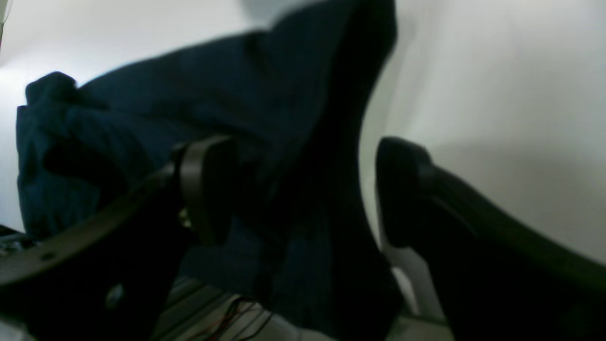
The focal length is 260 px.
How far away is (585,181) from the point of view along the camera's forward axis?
0.113m

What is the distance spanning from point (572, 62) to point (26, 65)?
0.607m

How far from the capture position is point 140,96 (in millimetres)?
182

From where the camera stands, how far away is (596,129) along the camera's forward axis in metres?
0.110

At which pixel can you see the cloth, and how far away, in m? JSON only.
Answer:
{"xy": [265, 118], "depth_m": 0.148}

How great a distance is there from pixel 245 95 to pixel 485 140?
0.431 feet

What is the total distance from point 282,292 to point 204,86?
0.447 ft

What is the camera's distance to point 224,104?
0.520ft

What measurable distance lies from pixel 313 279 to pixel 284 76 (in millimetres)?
113

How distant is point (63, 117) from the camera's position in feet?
0.643

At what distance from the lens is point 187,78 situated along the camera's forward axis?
17.0 centimetres

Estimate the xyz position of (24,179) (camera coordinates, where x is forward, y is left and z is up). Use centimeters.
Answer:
(28.7, 31.5, -1.0)

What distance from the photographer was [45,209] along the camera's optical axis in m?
0.289

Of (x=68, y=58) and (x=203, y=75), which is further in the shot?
(x=68, y=58)

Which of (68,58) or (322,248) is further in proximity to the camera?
(68,58)

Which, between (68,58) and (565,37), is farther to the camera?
(68,58)

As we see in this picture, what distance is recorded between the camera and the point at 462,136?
13.4cm

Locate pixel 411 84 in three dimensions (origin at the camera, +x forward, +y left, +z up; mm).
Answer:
(140, -58, 47)
